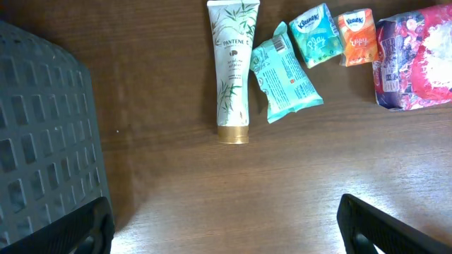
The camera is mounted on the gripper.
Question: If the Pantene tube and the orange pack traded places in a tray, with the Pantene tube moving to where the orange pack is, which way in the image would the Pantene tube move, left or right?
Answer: right

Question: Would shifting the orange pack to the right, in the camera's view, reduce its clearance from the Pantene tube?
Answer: no

